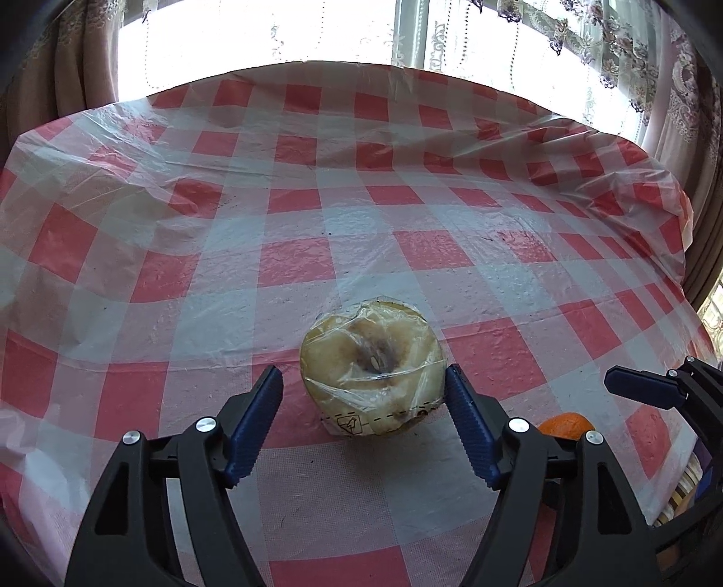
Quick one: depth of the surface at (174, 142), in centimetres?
25.9 cm
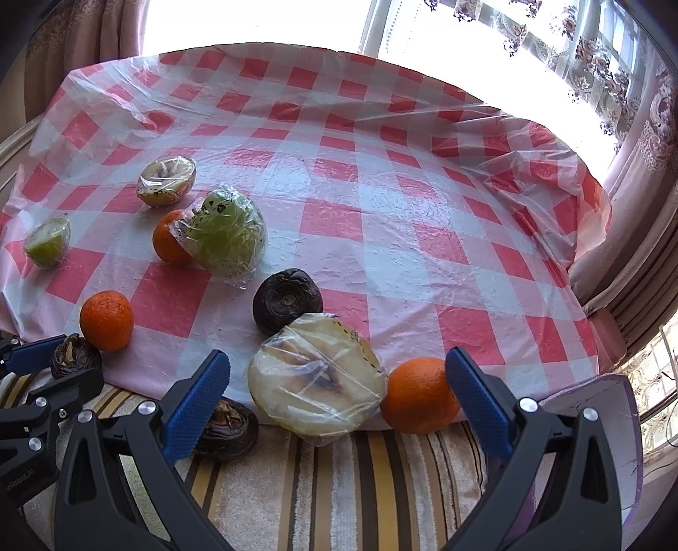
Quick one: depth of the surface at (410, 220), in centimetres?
27.2 cm
